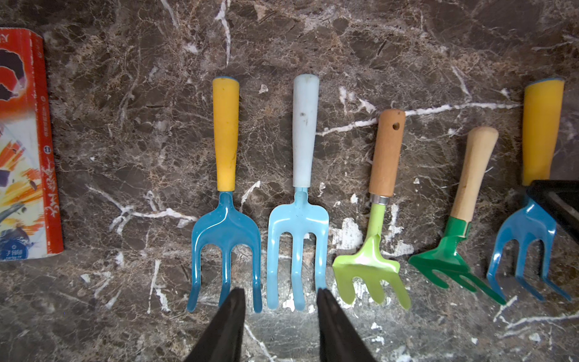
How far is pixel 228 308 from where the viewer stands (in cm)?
7.9

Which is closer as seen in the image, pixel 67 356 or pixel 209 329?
pixel 209 329

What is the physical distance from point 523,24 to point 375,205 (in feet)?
0.809

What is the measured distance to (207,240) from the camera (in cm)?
21.1

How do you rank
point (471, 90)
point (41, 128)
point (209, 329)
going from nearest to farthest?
point (209, 329) < point (41, 128) < point (471, 90)

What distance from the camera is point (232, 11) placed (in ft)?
0.700

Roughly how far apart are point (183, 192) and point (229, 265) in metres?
0.086

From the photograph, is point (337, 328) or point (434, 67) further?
point (434, 67)

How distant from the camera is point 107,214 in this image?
20.8 cm

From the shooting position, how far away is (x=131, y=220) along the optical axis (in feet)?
0.690

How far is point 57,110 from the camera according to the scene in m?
0.201

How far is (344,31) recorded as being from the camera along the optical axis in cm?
22.4

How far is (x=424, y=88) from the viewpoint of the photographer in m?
0.233

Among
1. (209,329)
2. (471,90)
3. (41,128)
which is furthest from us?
(471,90)

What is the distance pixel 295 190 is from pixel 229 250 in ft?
0.296

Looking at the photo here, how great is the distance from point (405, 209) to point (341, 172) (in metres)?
0.081

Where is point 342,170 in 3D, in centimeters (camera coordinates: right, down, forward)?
(5.6, -1.0, 22.8)

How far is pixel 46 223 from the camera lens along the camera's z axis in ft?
0.620

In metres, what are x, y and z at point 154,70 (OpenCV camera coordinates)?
(-0.139, -0.106, 0.208)

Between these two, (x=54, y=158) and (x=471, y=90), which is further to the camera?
(x=471, y=90)

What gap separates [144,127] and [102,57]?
3.05 inches

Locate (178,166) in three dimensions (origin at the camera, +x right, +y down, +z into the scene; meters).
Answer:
(-0.116, -0.014, 0.213)

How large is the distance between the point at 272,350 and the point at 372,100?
0.902 ft
